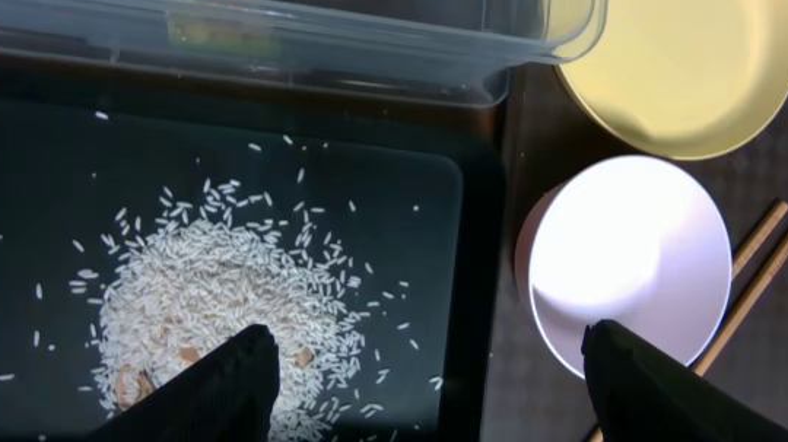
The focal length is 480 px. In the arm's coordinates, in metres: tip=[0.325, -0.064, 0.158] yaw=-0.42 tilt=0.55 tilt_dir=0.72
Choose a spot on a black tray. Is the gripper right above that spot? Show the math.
Black tray: pixel (35, 143)
Spot straight below the gripper: (347, 253)
Offset right in the picture ≈ -0.146 m
Offset up in the picture ≈ 0.053 m
Picture right, in the arm's axes = (cos(yaw), sin(yaw)) = (cos(-0.42), sin(-0.42)) = (0.913, -0.408)
Picture up, in the arm's axes = (-sin(yaw), cos(yaw)) = (0.408, 0.913)
Move = offset right × picture right + offset up × picture up = -0.146 × (0.913, -0.408) + 0.053 × (0.408, 0.913) = (-0.112, 0.108) m
New position = tip + move = (0.325, -0.064) + (-0.112, 0.108) = (0.213, 0.044) m
Distance to move = √((-0.112)² + 0.108²) = 0.156 m
Lined up (within 0.02 m)? 0.156 ≥ 0.02, so no
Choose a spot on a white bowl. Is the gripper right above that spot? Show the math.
White bowl: pixel (629, 247)
Spot straight below the gripper: (347, 253)
Offset right in the picture ≈ 0.169 m
Offset up in the picture ≈ 0.002 m
Picture right, in the arm's axes = (cos(yaw), sin(yaw)) = (cos(-0.42), sin(-0.42)) = (0.913, -0.408)
Picture up, in the arm's axes = (-sin(yaw), cos(yaw)) = (0.408, 0.913)
Move = offset right × picture right + offset up × picture up = 0.169 × (0.913, -0.408) + 0.002 × (0.408, 0.913) = (0.155, -0.067) m
New position = tip + move = (0.325, -0.064) + (0.155, -0.067) = (0.480, -0.131) m
Distance to move = √(0.155² + (-0.067)²) = 0.169 m
Lined up (within 0.02 m)? 0.169 ≥ 0.02, so no
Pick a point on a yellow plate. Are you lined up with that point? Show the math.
Yellow plate: pixel (680, 82)
Spot straight below the gripper: (347, 253)
Offset right in the picture ≈ 0.208 m
Offset up in the picture ≈ 0.107 m
Picture right, in the arm's axes = (cos(yaw), sin(yaw)) = (cos(-0.42), sin(-0.42)) = (0.913, -0.408)
Picture up, in the arm's axes = (-sin(yaw), cos(yaw)) = (0.408, 0.913)
Move = offset right × picture right + offset up × picture up = 0.208 × (0.913, -0.408) + 0.107 × (0.408, 0.913) = (0.234, 0.013) m
New position = tip + move = (0.325, -0.064) + (0.234, 0.013) = (0.559, -0.051) m
Distance to move = √(0.234² + 0.013²) = 0.234 m
Lined up (within 0.02 m)? 0.234 ≥ 0.02, so no
